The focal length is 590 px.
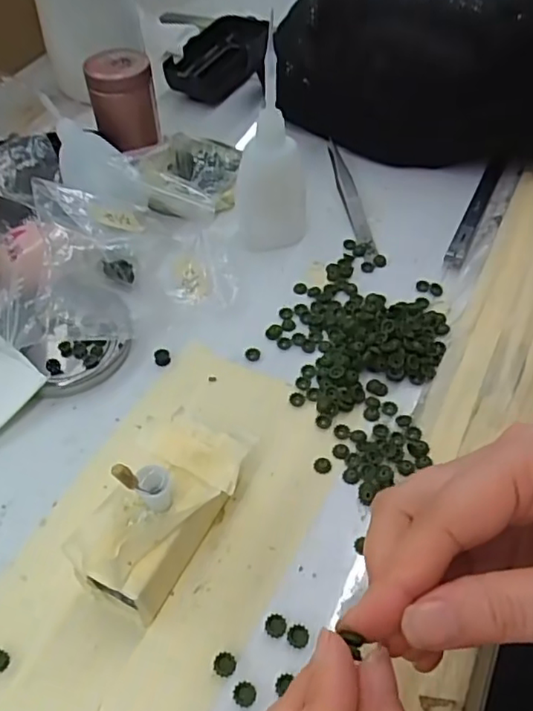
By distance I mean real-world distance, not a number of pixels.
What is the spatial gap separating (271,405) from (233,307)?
68 mm

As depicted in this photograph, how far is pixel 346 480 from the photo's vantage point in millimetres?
280

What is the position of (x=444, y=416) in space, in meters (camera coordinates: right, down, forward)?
(0.090, 0.031, 0.300)

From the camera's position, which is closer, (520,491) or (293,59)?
(520,491)

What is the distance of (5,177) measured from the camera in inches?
15.23

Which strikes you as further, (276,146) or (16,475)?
(276,146)

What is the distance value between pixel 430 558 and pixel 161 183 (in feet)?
0.923

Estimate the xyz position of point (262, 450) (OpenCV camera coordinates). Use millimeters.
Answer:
(-2, 47, 290)

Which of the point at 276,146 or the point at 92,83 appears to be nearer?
the point at 276,146

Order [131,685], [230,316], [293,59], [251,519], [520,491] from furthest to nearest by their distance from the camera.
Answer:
1. [293,59]
2. [230,316]
3. [251,519]
4. [131,685]
5. [520,491]

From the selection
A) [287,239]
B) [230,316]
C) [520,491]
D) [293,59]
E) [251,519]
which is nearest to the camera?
[520,491]

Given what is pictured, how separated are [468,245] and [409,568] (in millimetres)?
258

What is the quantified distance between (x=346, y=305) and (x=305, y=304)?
0.078 feet

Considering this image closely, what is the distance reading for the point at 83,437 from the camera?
0.298 metres

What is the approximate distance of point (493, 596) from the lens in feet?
0.541

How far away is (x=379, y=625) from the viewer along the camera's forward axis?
0.168m

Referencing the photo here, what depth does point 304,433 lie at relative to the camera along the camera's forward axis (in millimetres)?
298

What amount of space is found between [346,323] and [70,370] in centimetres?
15.5

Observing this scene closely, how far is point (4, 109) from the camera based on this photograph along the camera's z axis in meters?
0.513

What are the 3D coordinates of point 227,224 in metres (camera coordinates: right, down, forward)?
(-0.026, -0.083, 0.391)

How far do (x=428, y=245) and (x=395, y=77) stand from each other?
0.400 feet

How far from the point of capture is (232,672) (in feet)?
0.731

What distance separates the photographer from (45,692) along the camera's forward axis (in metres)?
0.219
